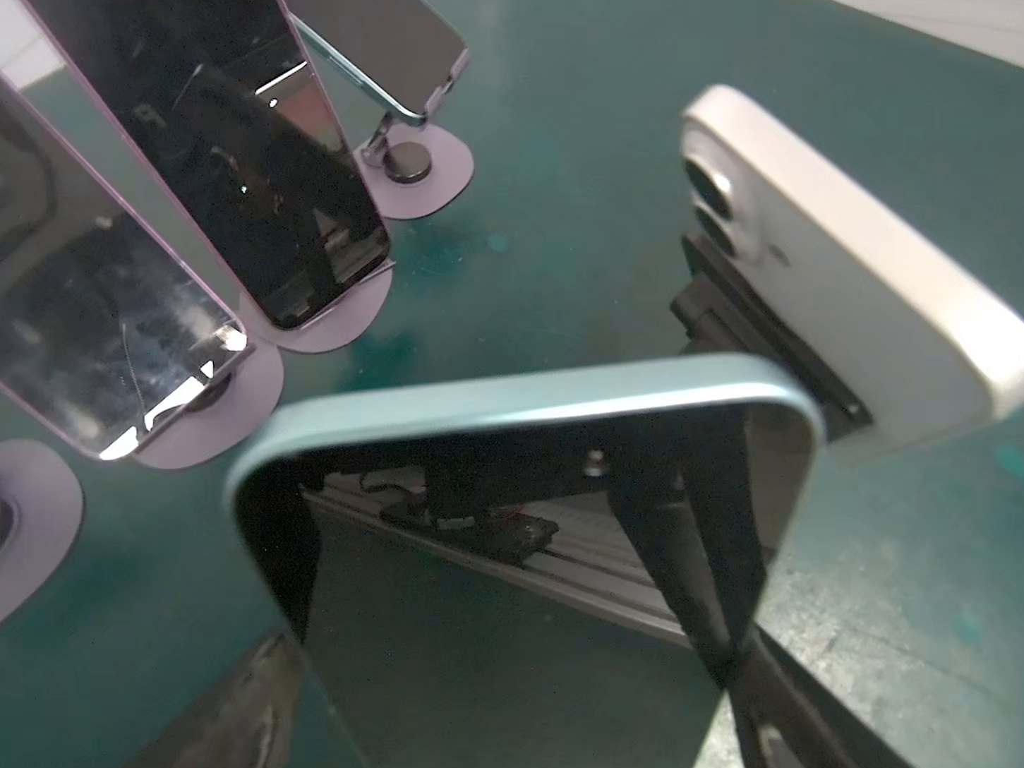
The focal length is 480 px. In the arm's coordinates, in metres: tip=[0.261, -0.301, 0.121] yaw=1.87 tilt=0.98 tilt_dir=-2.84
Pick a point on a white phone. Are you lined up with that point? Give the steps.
White phone: pixel (869, 279)
Going straight down, the gripper lands at: (509, 658)
Error right in the image ≈ 0.057 m
Error up in the image ≈ 0.044 m
Image right, in the arm's axes = (cos(yaw), sin(yaw)) = (cos(1.87), sin(1.87)) = (-0.295, 0.956)
Image up, in the arm's axes = (-sin(yaw), cos(yaw)) = (-0.956, -0.295)
Move = error right · image right + error up · image up = 0.057 · (-0.295, 0.956) + 0.044 · (-0.956, -0.295) = (-0.059, 0.042) m
New position = tip + move = (0.261, -0.301) + (-0.059, 0.042) = (0.202, -0.259) m
Length of the move = √((-0.059)² + 0.042²) = 0.072 m
Lined up (within 0.02 m)? 0.072 ≥ 0.02, so no
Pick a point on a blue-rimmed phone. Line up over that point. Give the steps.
Blue-rimmed phone: pixel (523, 411)
Going straight down, the gripper lands at: (509, 658)
Error right in the image ≈ 0.003 m
Error up in the image ≈ 0.020 m
Image right, in the arm's axes = (cos(yaw), sin(yaw)) = (cos(1.87), sin(1.87)) = (-0.295, 0.956)
Image up, in the arm's axes = (-sin(yaw), cos(yaw)) = (-0.956, -0.295)
Move = error right · image right + error up · image up = 0.003 · (-0.295, 0.956) + 0.020 · (-0.956, -0.295) = (-0.020, -0.003) m
New position = tip + move = (0.261, -0.301) + (-0.020, -0.003) = (0.241, -0.304) m
Length of the move = √((-0.020)² + (-0.003)²) = 0.02022 m
Lined up before the move (within 0.02 m)? 0.02022 ≥ 0.02, so no
